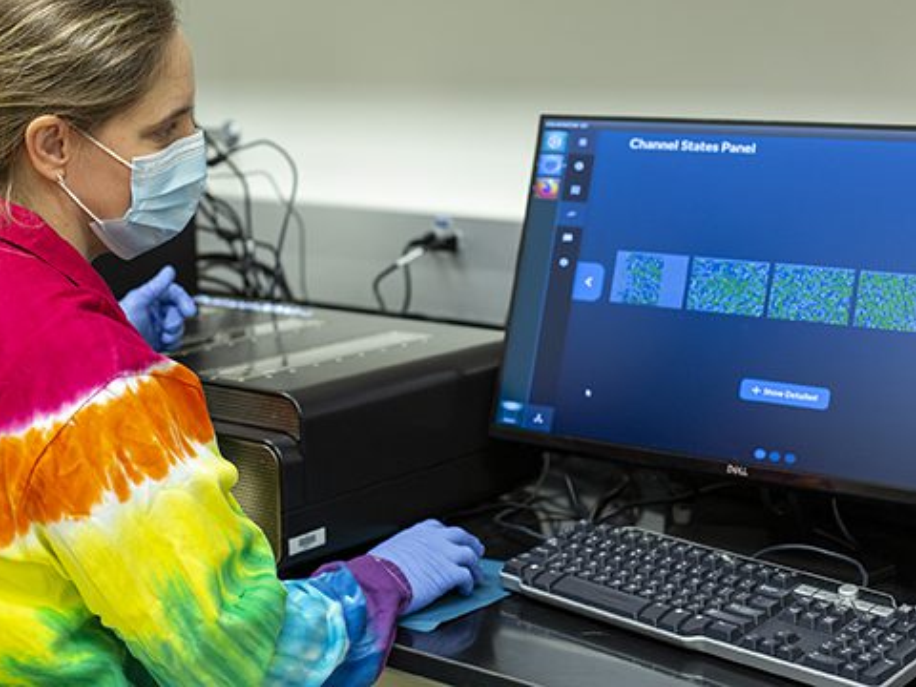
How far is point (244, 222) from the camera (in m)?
2.143
